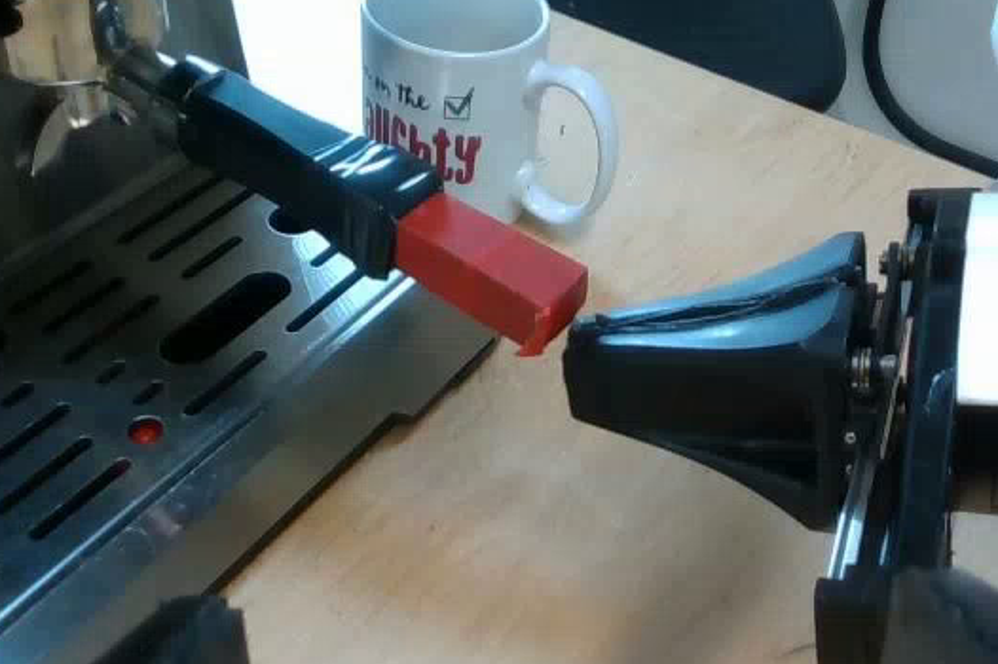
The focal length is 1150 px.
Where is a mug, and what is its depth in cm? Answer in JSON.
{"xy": [463, 80], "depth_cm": 47.2}
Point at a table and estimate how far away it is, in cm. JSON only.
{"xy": [539, 553], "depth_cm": 41.3}
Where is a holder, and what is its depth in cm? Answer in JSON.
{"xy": [103, 63], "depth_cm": 31.7}
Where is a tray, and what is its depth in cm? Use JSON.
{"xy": [84, 480], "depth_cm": 34.5}
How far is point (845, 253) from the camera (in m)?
0.266
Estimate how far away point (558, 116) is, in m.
0.616
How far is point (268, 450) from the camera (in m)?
0.368
